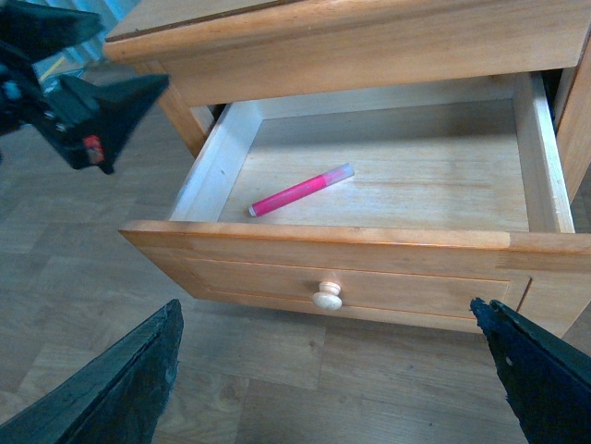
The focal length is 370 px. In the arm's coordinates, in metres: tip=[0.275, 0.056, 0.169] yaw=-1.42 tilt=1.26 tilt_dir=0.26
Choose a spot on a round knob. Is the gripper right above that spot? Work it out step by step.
Round knob: pixel (328, 296)
Where the gripper would land: below the picture
Gap right in the picture ~ -0.036 m
Gap up in the picture ~ 0.108 m
Picture right, in the arm's axes = (cos(yaw), sin(yaw)) = (cos(-1.42), sin(-1.42)) = (0.150, -0.989)
Picture up, in the arm's axes = (-sin(yaw), cos(yaw)) = (0.989, 0.150)
Move = gap right * picture right + gap up * picture up = -0.036 * (0.150, -0.989) + 0.108 * (0.989, 0.150) = (0.101, 0.052) m
New position = tip + move = (0.275, 0.056) + (0.101, 0.052) = (0.376, 0.108) m
Distance to move = sqrt(0.101**2 + 0.052**2) = 0.114 m
Lined up (within 0.02 m)? 0.114 >= 0.02, so no
